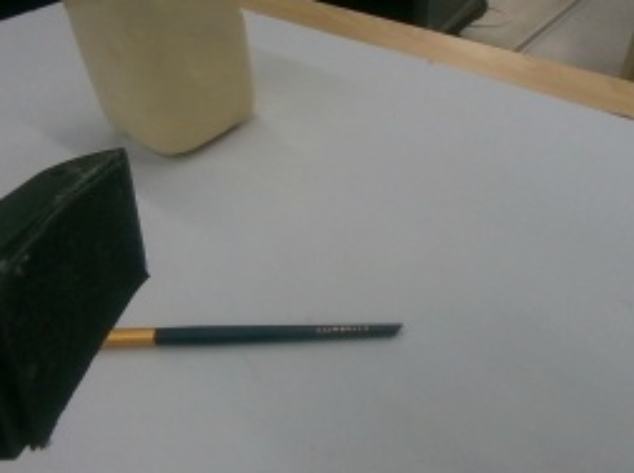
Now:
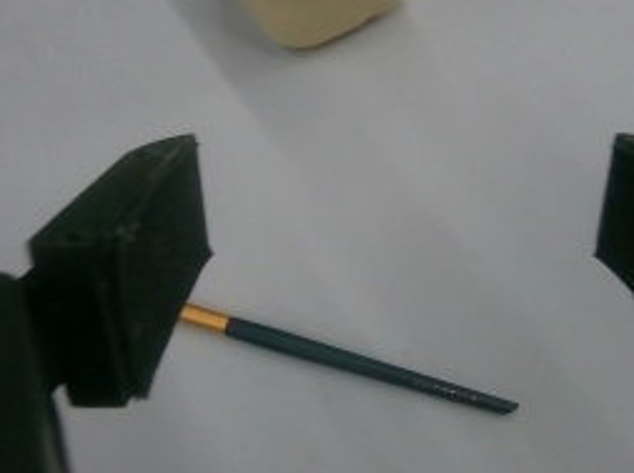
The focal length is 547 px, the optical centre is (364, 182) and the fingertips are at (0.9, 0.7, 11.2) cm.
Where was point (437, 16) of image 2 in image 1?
[284, 117]
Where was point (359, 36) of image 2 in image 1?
[227, 140]
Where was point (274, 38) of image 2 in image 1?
[158, 149]
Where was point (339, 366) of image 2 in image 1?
[257, 339]
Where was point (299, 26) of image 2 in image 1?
[176, 133]
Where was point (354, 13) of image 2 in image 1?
[218, 120]
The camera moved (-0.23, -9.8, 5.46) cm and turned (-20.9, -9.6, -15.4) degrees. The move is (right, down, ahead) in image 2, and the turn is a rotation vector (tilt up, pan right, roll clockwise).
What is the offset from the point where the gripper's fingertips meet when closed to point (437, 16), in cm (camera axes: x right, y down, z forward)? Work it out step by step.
Match in image 1: (284, 117)
Lens distortion: small
Corrected for the turn = (284, 117) rotated by (20.9, 9.6, 15.4) degrees = (424, -111)
Disparity in y = -111 - 16 = -127 px
Pixels from centre = -111 - 182 = -293 px
Depth = (focal length * move down - pixels from centre * move ahead) / disparity = (547 * (-9.8) - (-293) * 5.46) / (-127) = (-5360.6 - (-1599.78)) / (-127) = -3760.82 / (-127) = 29.6 cm
Right of the camera = (x - centre x) * depth / focal length = (437 - 364) * 29.6 / 547 = 4.0 cm
Down from the camera = (y - centre y) * depth / focal length = (16 - 182) * 29.6 / 547 = -9.0 cm
From the fingertips = (right, down, depth) - fingertips = (4.0, -9.0, 29.6) - (0.9, 0.7, 11.2) = (3.1, -9.7, 18.4) cm
Would closing now pinch that exact spot? no
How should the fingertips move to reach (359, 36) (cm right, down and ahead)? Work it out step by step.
Match in image 1: (227, 140)
Lens distortion: small
Corrected for the turn = (227, 140) rotated by (20.9, 9.6, 15.4) degrees = (357, -97)
Disparity in y = -97 - 36 = -133 px
Pixels from centre = -97 - 182 = -279 px
Depth = (focal length * move down - pixels from centre * move ahead) / disparity = (547 * (-9.8) - (-279) * 5.46) / (-133) = (-5360.6 - (-1523.34)) / (-133) = -3837.26 / (-133) = 28.9 cm
Right of the camera = (x - centre x) * depth / focal length = (359 - 364) * 28.9 / 547 = -0.3 cm
Down from the camera = (y - centre y) * depth / focal length = (36 - 182) * 28.9 / 547 = -7.7 cm
From the fingertips = (right, down, depth) - fingertips = (-0.3, -7.7, 28.9) - (0.9, 0.7, 11.2) = (-1.2, -8.4, 17.7) cm
Would closing now pinch that exact spot? no
